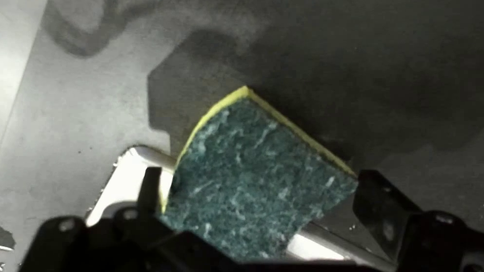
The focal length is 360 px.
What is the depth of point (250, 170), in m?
0.15
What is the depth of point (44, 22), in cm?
17.0
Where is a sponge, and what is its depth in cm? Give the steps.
Location: (260, 180)
Edge pixels: (187, 140), (300, 228)
Size in the image = √((300 − 187)² + (228 − 140)²) = 143 px
True size ≈ 6.4 cm
Depth = focal length × true size ÷ size in the image = 360 × 6.4 ÷ 143 = 16.1 cm
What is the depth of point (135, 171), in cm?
19.3
